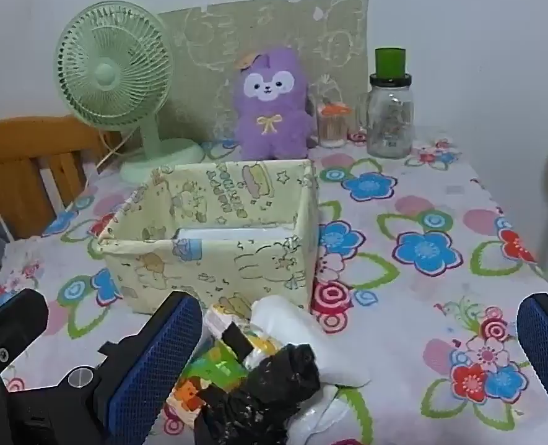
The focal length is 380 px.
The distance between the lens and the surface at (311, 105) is 71.3 cm.
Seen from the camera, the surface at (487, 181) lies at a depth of 79.1 cm.
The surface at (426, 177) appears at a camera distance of 56.1 cm.
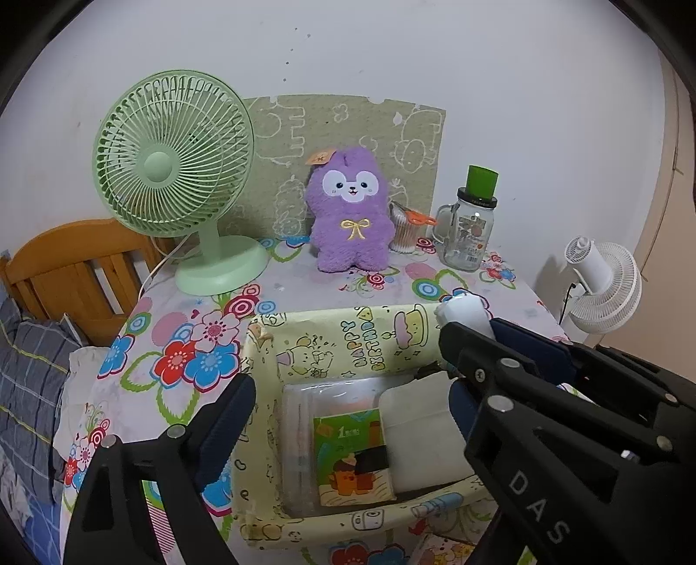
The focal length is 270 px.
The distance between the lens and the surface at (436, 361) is 25.6 cm.
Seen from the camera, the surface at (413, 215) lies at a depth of 44.3 cm.
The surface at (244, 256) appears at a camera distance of 42.2 cm.
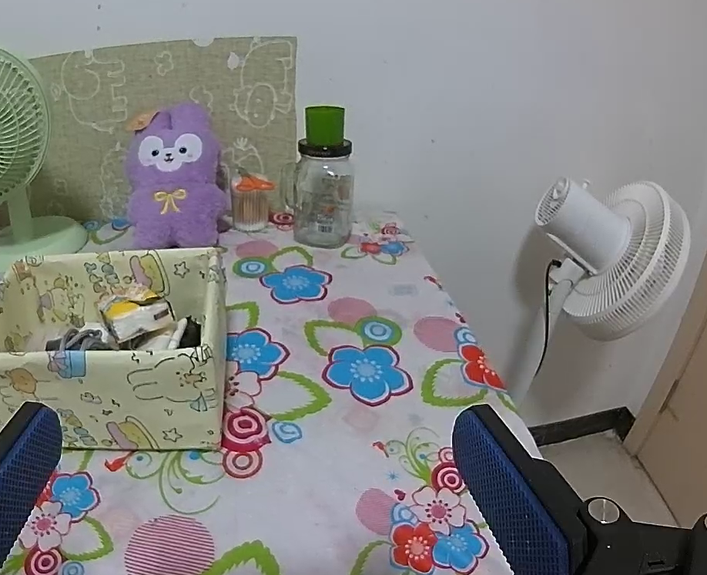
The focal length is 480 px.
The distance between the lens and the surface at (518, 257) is 92.6 cm.
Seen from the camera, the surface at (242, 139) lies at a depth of 70.9 cm.
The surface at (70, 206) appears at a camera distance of 69.0 cm.
